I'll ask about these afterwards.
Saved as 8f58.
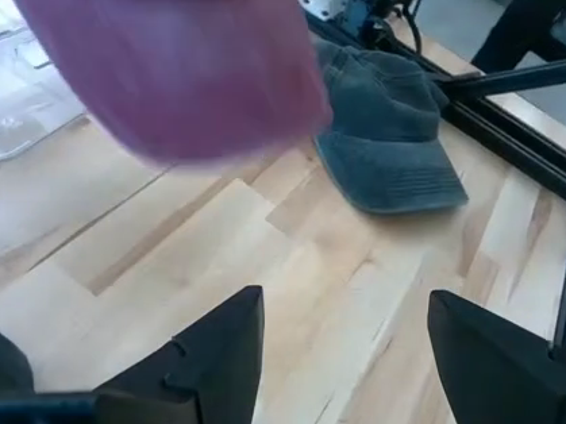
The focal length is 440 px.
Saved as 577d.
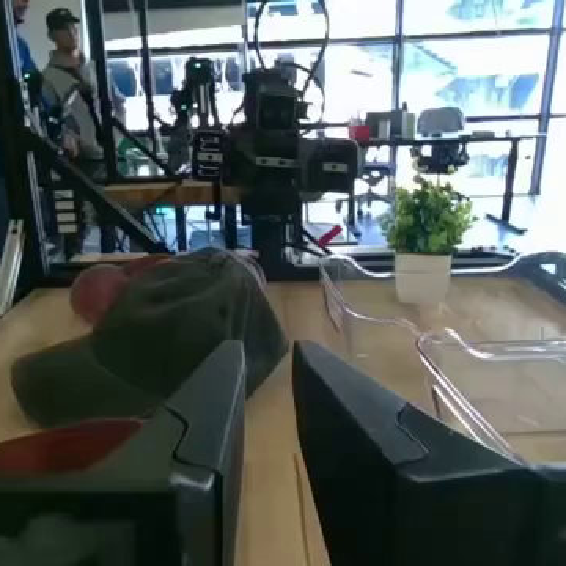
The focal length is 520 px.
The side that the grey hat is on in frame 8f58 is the right.
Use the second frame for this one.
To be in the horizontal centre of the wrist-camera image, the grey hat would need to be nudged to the right.
